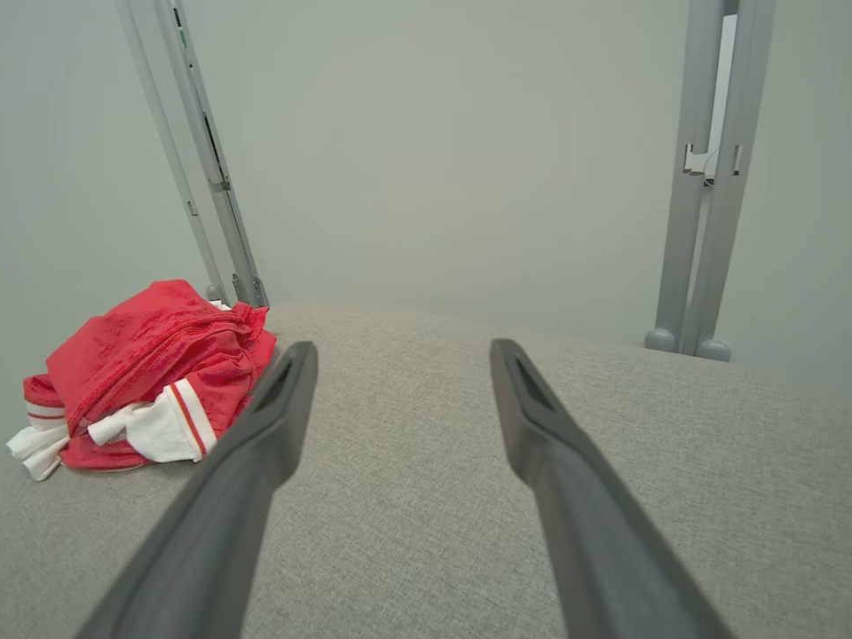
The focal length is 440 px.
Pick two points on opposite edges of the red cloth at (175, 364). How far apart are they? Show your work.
Real size ≈ 22.1 cm
Edges: (68, 426), (265, 314)
Apparent size = √((265 − 68)² + (426 − 314)²) = 227 px
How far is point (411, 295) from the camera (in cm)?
93.8
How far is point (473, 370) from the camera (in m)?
0.396
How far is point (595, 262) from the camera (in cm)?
68.5
